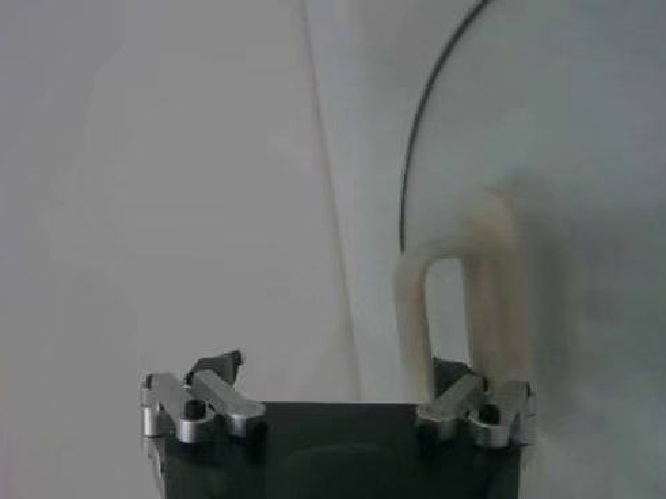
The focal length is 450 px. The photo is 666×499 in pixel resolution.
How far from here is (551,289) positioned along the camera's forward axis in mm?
197

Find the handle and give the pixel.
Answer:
(474, 293)

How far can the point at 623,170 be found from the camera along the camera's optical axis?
0.501 feet

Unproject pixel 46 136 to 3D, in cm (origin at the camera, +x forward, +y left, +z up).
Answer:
(43.0, 28.6, 11.3)

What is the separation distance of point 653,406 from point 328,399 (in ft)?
1.278

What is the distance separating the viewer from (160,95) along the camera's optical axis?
45.5 cm

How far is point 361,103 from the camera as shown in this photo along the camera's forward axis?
0.365 meters

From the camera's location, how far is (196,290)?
1.544 ft

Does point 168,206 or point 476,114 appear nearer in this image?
point 476,114

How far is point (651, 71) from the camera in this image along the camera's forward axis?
13.7 cm

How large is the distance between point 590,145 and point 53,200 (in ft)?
1.512

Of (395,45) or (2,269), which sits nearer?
(395,45)

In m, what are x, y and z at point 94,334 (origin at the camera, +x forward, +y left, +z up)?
(0.447, 0.247, -0.087)

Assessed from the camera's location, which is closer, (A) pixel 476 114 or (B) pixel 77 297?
(A) pixel 476 114

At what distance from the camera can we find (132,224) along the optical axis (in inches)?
17.82

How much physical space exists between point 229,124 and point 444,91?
0.291 metres

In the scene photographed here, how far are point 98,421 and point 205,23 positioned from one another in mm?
432

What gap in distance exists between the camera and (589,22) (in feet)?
0.502
